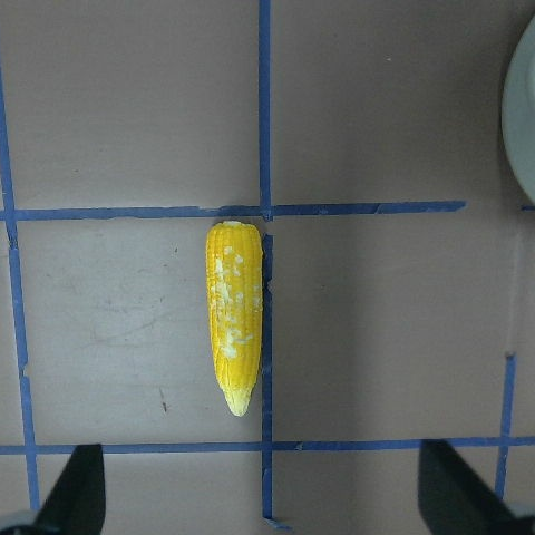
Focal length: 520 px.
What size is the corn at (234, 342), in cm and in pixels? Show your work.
Physical span ≈ 17.8 cm
Edge pixels: (234, 222), (234, 414)
Apparent span = 414 - 222 = 192 px
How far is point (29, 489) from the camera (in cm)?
53.1
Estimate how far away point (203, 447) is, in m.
0.521
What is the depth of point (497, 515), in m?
0.110
